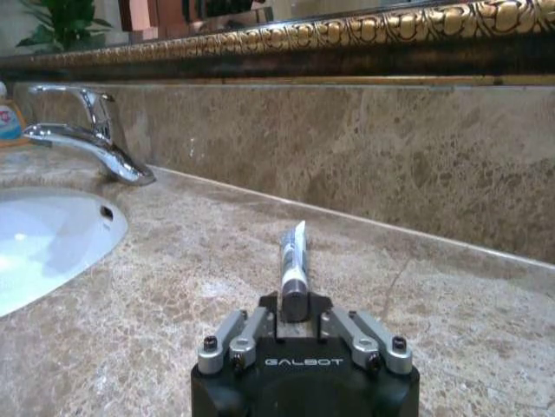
Of the spot at pixel (120, 294) and the spot at pixel (342, 25), which lies nearer to the camera? Answer in a sentence.
Answer: It looks like the spot at pixel (120, 294) is nearer.
camera to the spot at pixel (320, 268) distance pls
No need to be exact. Answer in a sentence.
Answer: Its depth is about 28 centimeters.
which is nearer, the spot at pixel (0, 122) or the spot at pixel (519, 108)
Answer in a sentence.
Answer: That would be the spot at pixel (519, 108).
Give me the range from the camera to the spot at pixel (488, 194). No need to be exact. Tell me briefly.
Answer: About 28 centimeters from the camera.
Find the distance between the spot at pixel (420, 144) and the camera. No need to be exact. Tell me briefly.
Answer: 31 centimeters.
